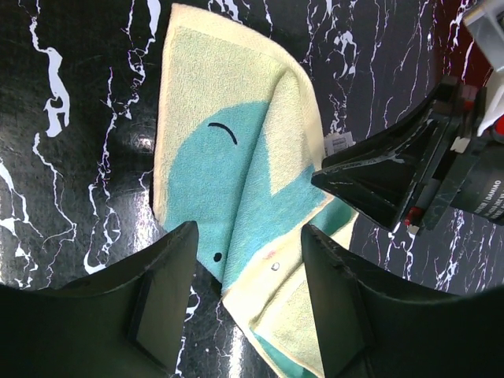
[request] Find: distance between gripper tips and the towel seen at [239, 153]. Answer in cm.
[reply] approximately 12.1 centimetres
